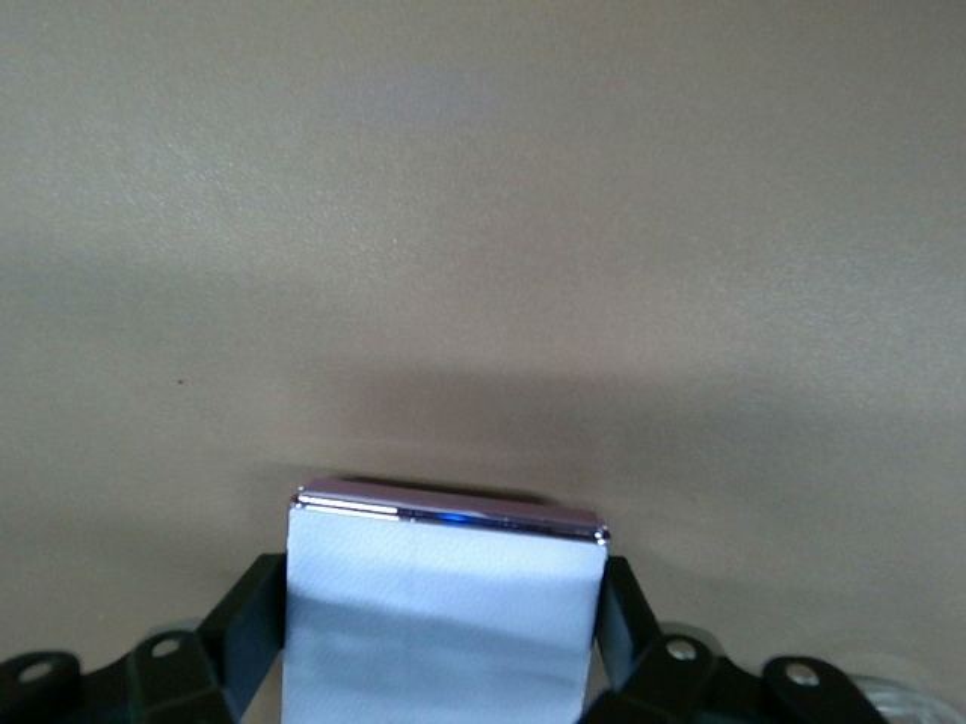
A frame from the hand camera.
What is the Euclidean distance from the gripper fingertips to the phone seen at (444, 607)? 30 millimeters
